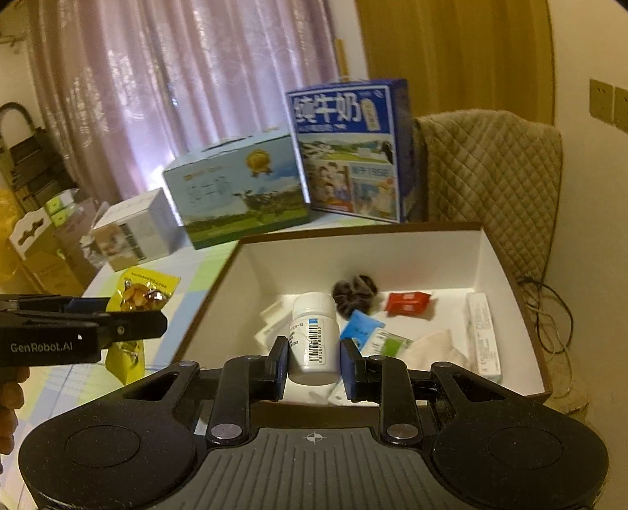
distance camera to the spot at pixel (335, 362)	124 millimetres
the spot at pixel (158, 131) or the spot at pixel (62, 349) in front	the spot at pixel (62, 349)
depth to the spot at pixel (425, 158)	593 millimetres
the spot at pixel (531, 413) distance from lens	51 millimetres
